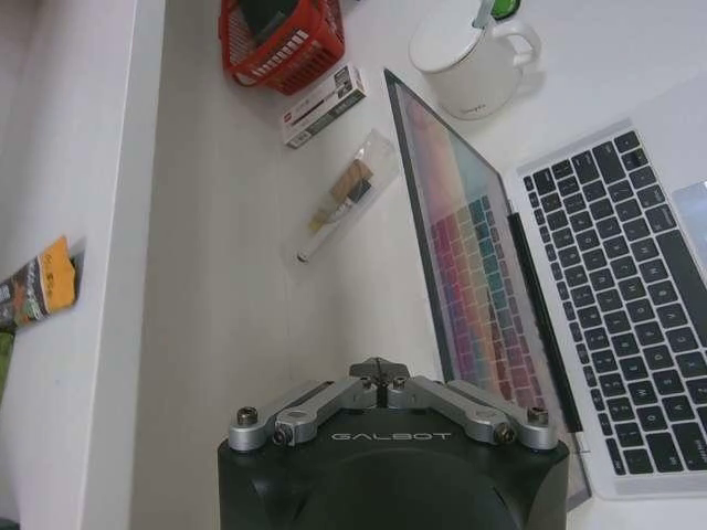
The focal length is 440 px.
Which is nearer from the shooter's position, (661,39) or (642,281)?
(642,281)

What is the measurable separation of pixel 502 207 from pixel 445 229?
0.155m

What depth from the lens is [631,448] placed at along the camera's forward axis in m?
0.330

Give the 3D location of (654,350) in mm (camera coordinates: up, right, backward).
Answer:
(-62, 233, -335)

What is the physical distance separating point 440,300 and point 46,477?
0.197 m

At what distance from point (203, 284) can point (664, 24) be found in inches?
21.16

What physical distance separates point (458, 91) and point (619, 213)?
19.9 cm

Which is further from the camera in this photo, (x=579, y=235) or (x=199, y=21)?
(x=199, y=21)

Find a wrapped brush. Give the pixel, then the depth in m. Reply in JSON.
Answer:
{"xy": [343, 200], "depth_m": 0.575}

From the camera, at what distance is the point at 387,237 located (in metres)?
0.534

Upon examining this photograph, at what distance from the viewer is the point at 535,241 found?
16.20 inches

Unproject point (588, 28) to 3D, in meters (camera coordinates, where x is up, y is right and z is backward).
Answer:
(0.248, 0.238, -0.440)

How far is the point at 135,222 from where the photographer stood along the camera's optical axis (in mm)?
206

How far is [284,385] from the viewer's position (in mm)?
562

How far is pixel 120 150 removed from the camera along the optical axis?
0.697 ft

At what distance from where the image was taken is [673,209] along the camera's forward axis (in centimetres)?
35.1

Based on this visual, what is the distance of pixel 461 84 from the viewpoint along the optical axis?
0.441 m

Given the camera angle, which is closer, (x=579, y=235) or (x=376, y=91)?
(x=579, y=235)
